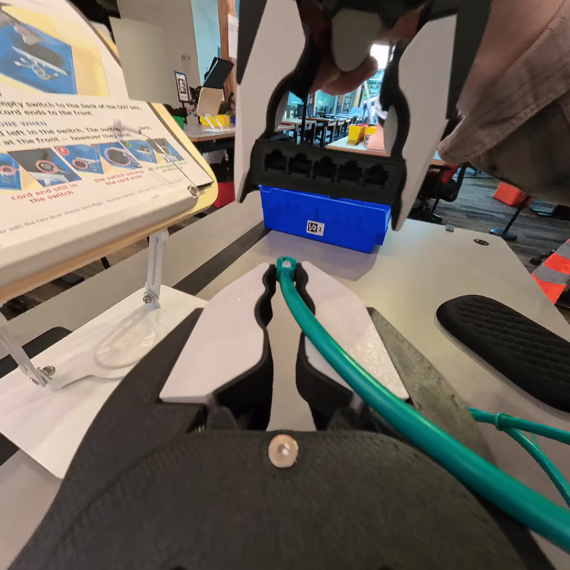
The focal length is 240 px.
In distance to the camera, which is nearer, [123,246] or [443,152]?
[123,246]

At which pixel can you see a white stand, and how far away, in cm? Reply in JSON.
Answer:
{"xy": [156, 264], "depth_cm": 30.1}

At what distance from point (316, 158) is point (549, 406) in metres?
0.380

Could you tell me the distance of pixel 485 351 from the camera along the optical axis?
1.040ft

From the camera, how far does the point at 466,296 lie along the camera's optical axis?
1.308ft

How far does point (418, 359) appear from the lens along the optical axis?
0.073 meters

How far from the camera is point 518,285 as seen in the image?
468 mm

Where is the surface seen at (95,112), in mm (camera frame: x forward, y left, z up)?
(222, 176, 160)

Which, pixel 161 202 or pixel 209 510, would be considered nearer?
pixel 209 510

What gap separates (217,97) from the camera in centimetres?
230.4

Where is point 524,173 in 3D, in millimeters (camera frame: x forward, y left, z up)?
(244, -244, 114)

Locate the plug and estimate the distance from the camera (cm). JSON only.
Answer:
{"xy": [286, 266], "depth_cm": 12.7}

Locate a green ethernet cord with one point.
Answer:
[354,367]

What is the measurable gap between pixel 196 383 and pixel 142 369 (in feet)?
0.058

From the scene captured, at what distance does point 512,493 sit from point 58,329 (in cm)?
43.7

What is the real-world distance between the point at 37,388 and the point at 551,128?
54.7 cm

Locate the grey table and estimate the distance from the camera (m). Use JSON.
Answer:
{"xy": [432, 277], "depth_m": 0.473}

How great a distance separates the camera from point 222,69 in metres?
2.076

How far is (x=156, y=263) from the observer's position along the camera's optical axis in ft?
0.979

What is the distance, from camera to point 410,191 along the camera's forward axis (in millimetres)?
145

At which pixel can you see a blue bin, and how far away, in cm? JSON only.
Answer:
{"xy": [324, 219], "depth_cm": 52.3}

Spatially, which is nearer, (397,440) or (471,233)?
(397,440)
